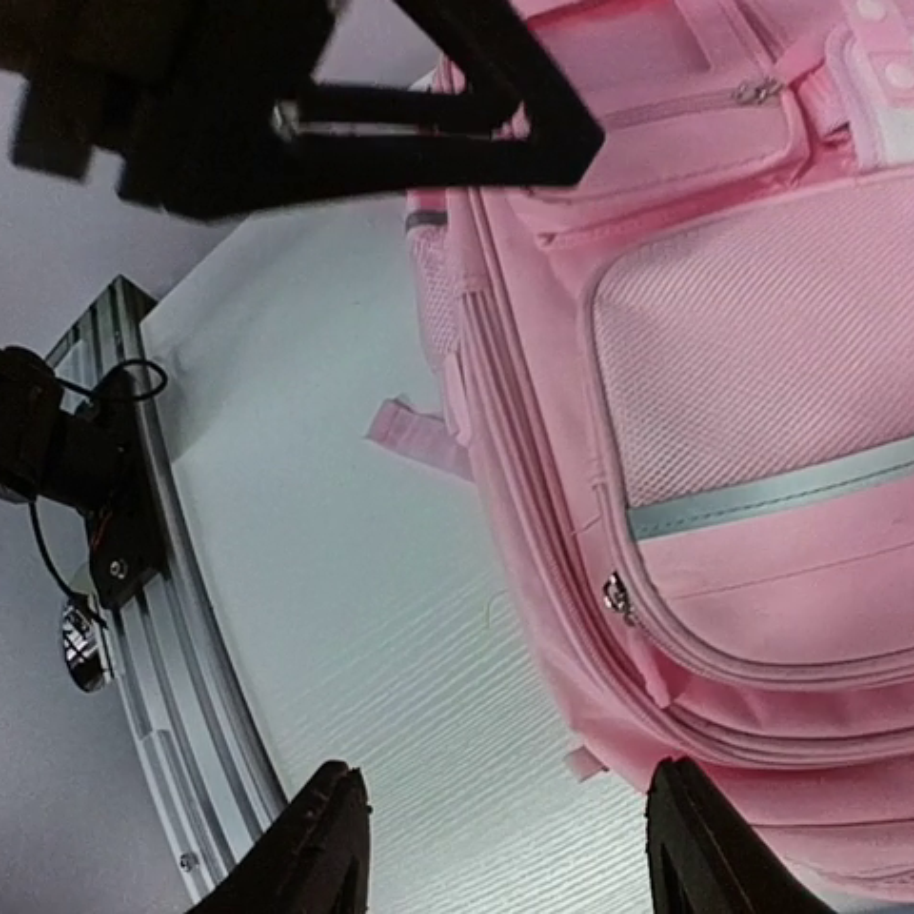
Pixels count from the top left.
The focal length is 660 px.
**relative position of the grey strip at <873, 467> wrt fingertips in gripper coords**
0.098m right; 0.012m up; 0.085m forward

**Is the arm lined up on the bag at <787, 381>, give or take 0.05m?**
no

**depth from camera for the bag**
0.180m

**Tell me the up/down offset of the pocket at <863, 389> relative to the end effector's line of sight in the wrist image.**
0.029m up

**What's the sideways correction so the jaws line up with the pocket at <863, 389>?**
0.100m right

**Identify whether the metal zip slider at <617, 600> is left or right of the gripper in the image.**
right

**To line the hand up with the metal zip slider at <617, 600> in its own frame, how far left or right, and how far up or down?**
0.029m right; 0.034m down

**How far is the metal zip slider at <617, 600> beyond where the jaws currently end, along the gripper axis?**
0.089m

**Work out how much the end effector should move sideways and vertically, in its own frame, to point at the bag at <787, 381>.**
0.078m right; 0.027m up

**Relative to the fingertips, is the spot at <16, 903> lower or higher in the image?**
lower

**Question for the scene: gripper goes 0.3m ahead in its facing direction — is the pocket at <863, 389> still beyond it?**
no

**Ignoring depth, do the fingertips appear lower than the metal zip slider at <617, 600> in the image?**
yes

